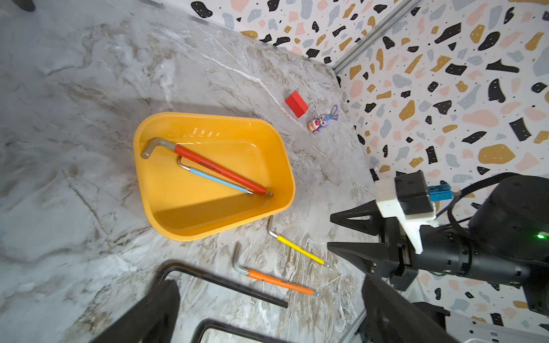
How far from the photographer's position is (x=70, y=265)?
0.698 feet

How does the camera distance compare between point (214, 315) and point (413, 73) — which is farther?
point (413, 73)

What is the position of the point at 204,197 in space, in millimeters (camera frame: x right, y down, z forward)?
(-110, 29, 316)

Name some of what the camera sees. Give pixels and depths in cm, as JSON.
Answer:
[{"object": "red hex key", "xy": [220, 169], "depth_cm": 33.2}]

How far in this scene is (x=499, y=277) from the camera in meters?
0.209

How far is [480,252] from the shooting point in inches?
8.34

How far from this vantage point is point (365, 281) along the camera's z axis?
0.306 feet

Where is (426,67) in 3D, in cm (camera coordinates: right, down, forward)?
(48.2, -32.4, 59.8)

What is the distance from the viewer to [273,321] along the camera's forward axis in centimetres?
33.3

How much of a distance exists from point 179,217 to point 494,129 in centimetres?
79.8

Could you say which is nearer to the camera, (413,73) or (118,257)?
(118,257)

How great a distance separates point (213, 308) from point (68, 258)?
7.25 inches

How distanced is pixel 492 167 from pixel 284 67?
63.9cm

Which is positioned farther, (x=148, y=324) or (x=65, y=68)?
(x=65, y=68)

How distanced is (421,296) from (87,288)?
0.918 m

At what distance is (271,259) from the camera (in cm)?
36.3

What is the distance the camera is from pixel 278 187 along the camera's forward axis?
0.384m

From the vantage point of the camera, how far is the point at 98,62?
282 mm
